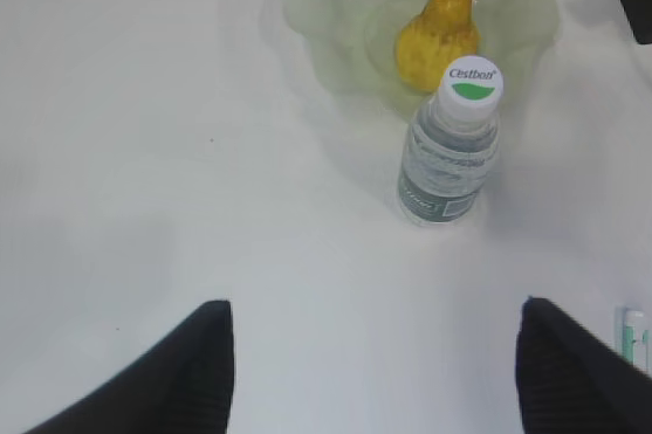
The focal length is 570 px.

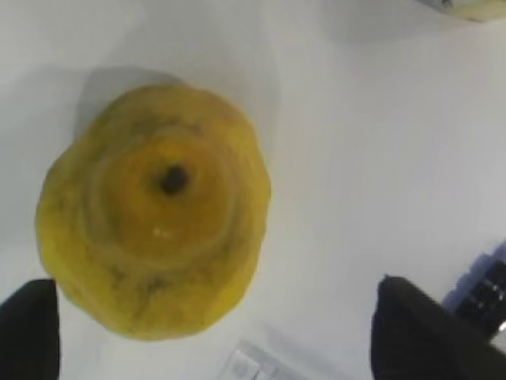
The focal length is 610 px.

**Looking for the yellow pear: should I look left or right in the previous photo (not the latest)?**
right

